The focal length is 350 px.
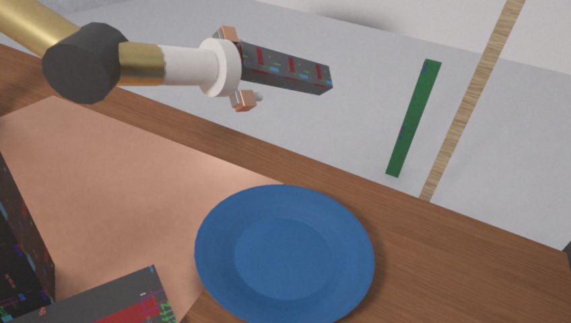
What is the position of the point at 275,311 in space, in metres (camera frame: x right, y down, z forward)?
(-0.010, 0.152, 0.358)

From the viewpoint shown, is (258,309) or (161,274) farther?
(161,274)

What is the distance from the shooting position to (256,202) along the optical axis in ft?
1.560

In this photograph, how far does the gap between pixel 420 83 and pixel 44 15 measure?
166.1 centimetres

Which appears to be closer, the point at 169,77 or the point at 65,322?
the point at 65,322

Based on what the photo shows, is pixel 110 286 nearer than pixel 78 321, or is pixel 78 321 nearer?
pixel 78 321

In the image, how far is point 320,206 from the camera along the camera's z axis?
0.479 m

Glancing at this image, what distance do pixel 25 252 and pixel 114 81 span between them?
180 mm

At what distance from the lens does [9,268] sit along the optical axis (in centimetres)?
29.7

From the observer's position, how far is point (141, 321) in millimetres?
337

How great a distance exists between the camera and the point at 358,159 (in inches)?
85.72

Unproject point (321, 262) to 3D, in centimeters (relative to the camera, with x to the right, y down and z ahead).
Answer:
(4.3, 12.0, 42.2)

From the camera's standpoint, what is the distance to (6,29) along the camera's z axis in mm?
361

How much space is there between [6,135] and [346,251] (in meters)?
0.555

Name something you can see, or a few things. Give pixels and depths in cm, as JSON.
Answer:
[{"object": "plate", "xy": [284, 256], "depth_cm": 42.4}, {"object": "box", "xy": [283, 70], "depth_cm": 54.6}]

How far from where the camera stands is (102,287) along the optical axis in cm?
36.0

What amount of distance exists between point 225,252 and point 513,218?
1.971 metres

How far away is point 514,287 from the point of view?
42.6cm
